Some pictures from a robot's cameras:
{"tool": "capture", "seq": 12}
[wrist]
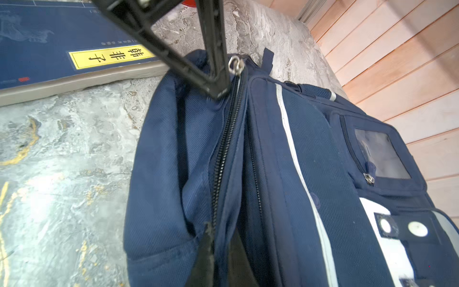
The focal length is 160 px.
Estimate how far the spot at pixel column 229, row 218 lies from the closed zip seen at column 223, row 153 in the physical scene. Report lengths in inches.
~1.4 inches

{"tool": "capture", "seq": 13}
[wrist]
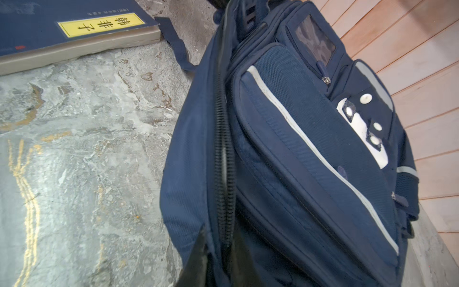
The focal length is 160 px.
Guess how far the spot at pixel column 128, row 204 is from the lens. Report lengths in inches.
~6.0 inches

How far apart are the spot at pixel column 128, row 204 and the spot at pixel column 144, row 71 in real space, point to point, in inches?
~6.3 inches

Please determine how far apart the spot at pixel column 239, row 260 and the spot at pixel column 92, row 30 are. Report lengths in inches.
~10.7 inches

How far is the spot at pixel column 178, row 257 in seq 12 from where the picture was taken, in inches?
~3.7 inches

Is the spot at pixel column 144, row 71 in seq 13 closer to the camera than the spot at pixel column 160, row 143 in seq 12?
no

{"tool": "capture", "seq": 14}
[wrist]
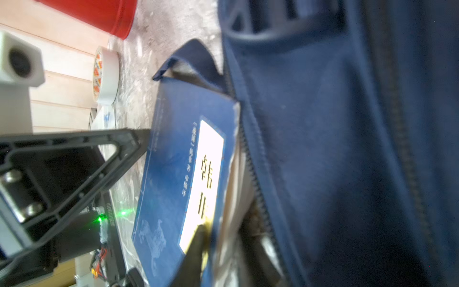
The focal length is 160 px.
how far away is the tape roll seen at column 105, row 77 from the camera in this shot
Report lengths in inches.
~10.3 inches

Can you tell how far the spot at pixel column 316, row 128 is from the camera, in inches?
~2.4 inches

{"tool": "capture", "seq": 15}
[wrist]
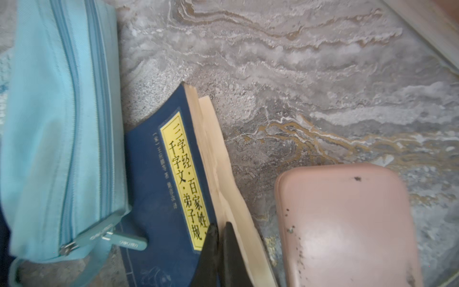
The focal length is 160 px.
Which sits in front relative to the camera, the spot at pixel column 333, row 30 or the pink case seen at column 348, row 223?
the pink case seen at column 348, row 223

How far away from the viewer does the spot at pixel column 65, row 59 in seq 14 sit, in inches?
~14.5 inches

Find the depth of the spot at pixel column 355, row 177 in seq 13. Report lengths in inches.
~7.0 inches

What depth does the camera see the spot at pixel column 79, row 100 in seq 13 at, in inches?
~6.8 inches

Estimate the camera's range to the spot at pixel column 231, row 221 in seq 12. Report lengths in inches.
~3.3 inches

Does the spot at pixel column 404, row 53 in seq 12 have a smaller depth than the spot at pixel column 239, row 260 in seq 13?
no

